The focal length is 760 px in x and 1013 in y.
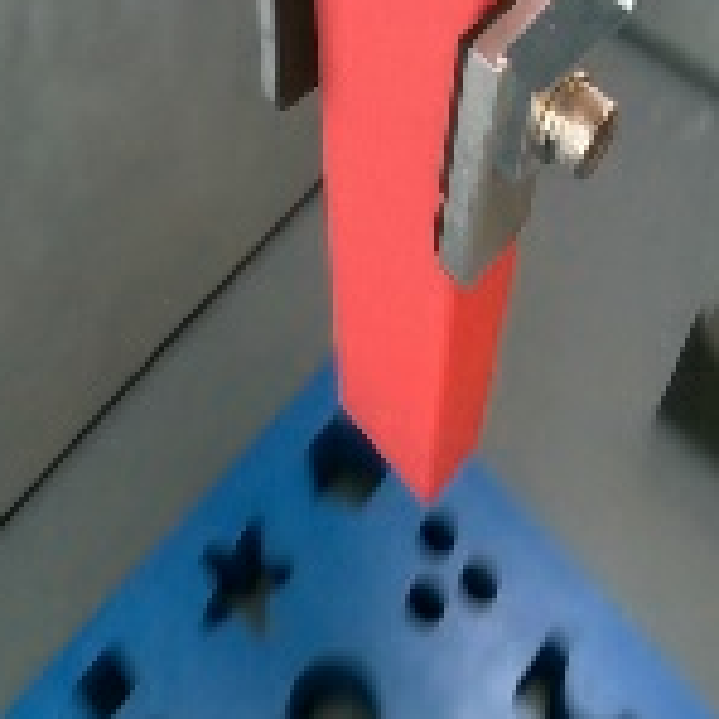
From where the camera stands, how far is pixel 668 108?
574 mm

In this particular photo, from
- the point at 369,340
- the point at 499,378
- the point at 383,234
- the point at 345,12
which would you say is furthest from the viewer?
the point at 499,378

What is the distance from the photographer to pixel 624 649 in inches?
13.84

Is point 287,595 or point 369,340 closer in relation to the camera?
point 369,340

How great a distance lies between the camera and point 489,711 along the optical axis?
34.2 centimetres

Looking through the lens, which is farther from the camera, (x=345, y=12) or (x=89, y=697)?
(x=89, y=697)

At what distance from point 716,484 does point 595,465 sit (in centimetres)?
6.8

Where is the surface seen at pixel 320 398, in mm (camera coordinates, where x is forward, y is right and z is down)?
(413, -21, 15)

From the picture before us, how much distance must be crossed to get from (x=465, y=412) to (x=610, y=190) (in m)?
0.370

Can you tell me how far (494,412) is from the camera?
1.522 ft

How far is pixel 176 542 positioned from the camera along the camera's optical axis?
14.88 inches

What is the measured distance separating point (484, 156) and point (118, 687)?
0.322 meters

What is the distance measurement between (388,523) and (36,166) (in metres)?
0.256

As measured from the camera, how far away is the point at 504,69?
0.112 meters

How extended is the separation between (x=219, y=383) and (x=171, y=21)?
17.7 cm

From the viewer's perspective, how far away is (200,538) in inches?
14.92

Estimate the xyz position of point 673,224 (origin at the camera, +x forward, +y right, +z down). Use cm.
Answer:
(52.4, 21.7, -7.0)

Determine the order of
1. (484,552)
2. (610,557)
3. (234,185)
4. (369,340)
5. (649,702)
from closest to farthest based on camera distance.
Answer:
1. (369,340)
2. (649,702)
3. (484,552)
4. (610,557)
5. (234,185)

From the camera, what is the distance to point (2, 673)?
40.2cm

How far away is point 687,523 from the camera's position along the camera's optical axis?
43.1cm

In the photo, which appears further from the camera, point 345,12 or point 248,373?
point 248,373

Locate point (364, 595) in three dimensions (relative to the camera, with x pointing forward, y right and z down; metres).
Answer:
(0.365, 0.002, 0.084)

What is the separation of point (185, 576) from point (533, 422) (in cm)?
21.6
